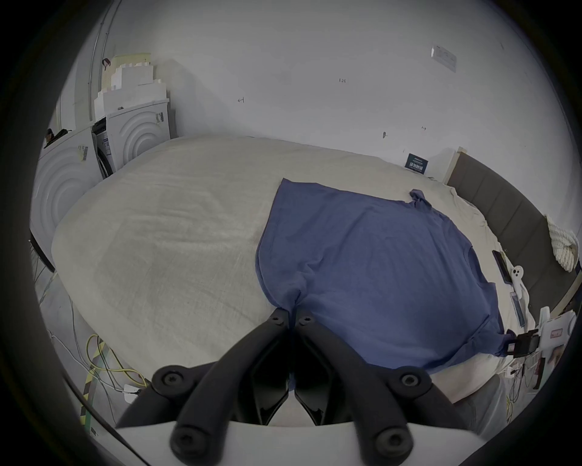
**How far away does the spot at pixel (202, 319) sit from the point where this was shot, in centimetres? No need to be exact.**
19 cm

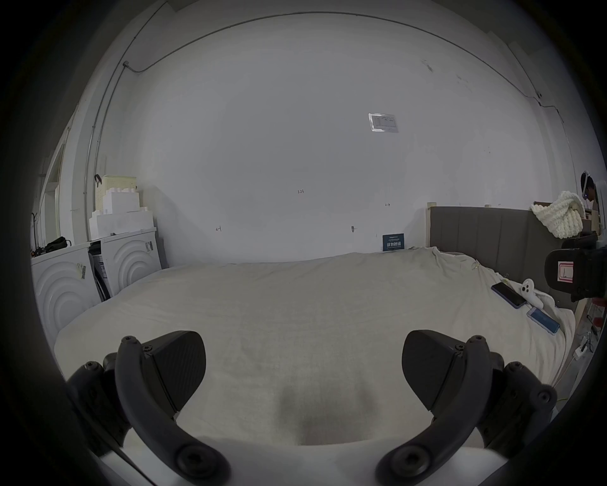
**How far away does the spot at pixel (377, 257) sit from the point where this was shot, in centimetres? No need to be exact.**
105 cm

